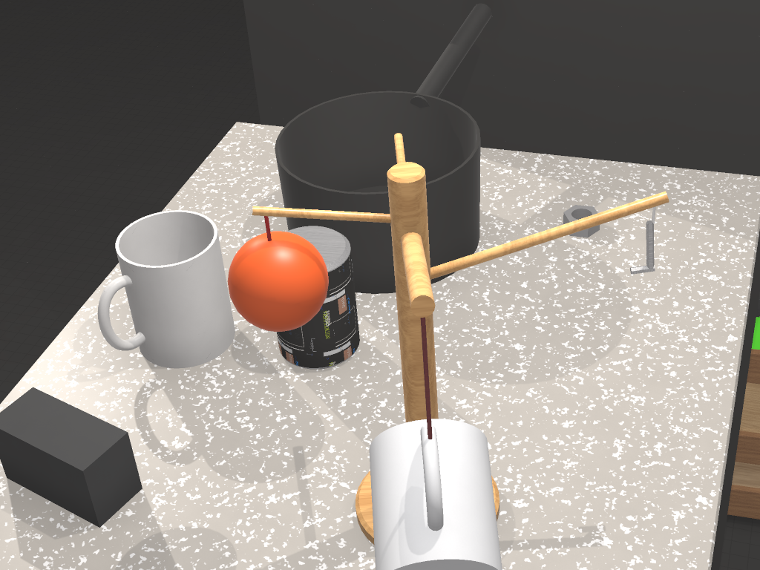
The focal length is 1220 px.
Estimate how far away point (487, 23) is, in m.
1.386
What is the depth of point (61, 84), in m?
3.640
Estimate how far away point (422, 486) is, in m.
0.775
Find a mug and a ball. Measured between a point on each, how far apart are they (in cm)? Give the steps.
Mug: pixel (433, 498), depth ~ 73.9 cm
Ball: pixel (277, 281), depth ~ 77.5 cm
Difference across the image ~ 16.4 cm
Depth difference = 77.5 - 73.9 = 3.6 cm
Total distance = sqrt(difference across the image**2 + depth difference**2) = sqrt(16.4**2 + 3.6**2) = 16.8 cm
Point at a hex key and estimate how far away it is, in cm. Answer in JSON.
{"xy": [649, 251], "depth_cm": 80.8}
